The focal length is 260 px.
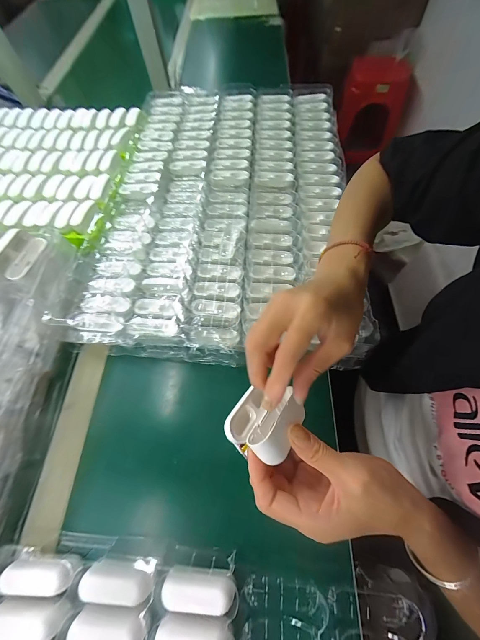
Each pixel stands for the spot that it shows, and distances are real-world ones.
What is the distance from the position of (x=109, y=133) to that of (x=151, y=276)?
406 millimetres

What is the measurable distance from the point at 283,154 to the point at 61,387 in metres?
0.522

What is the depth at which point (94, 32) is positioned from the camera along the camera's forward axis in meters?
1.152

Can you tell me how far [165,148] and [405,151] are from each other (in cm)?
40.7

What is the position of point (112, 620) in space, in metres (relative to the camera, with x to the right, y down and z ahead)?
(-0.109, 0.257, 0.222)

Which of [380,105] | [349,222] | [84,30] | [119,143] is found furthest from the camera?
[380,105]

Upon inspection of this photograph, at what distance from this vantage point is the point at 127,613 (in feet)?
0.733

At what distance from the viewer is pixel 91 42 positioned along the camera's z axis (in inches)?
47.35

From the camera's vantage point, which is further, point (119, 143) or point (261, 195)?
point (119, 143)

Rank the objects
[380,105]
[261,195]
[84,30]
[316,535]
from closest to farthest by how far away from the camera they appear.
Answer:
[316,535]
[261,195]
[84,30]
[380,105]

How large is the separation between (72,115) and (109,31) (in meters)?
0.965

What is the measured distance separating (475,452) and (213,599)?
0.258m

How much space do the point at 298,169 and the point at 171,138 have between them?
0.839ft

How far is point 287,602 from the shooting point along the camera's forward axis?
23.9cm

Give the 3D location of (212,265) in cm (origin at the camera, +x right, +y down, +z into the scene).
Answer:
(-4.0, -8.1, 38.5)

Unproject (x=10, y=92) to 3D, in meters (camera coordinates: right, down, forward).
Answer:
(-0.562, -0.556, 0.635)

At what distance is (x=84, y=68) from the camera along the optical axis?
1332 millimetres

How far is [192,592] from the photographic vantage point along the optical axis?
226 millimetres

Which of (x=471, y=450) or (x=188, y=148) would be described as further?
(x=188, y=148)

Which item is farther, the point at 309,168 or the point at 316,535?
the point at 309,168

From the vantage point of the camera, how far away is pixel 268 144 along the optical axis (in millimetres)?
480

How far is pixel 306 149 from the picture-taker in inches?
18.92

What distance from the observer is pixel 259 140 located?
48.7 centimetres
